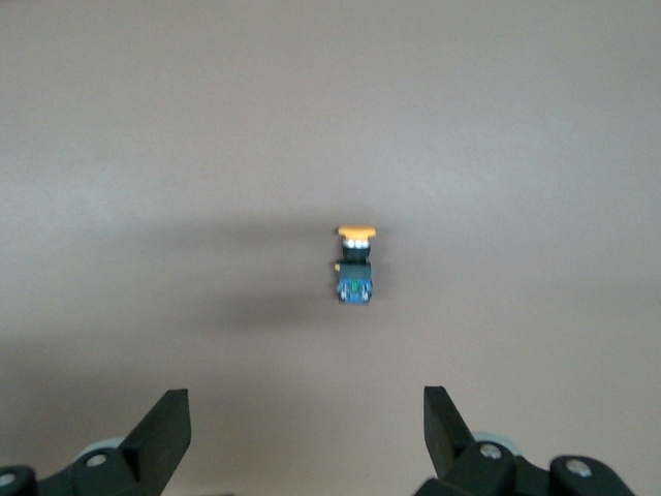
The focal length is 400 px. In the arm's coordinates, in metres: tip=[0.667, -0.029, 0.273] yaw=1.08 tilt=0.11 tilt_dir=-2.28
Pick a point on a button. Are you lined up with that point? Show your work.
Button: at (354, 266)
Going straight down, the gripper lands at: (345, 285)
Gap right in the picture ≈ 0.010 m
Gap up in the picture ≈ 0.019 m
Picture right, in the arm's axes = (cos(yaw), sin(yaw)) = (cos(1.08), sin(1.08)) = (0.471, 0.882)
Picture up, in the arm's axes = (-sin(yaw), cos(yaw)) = (-0.882, 0.471)
Move = gap right × picture right + gap up × picture up = 0.010 × (0.471, 0.882) + 0.019 × (-0.882, 0.471) = (-0.012, 0.018) m
Goal = tip + move = (0.667, -0.029) + (-0.012, 0.018) = (0.655, -0.011) m
Length of the move = √((-0.012)² + 0.018²) = 0.022 m
Lined up (within 0.02 m)? 0.022 ≥ 0.02, so no
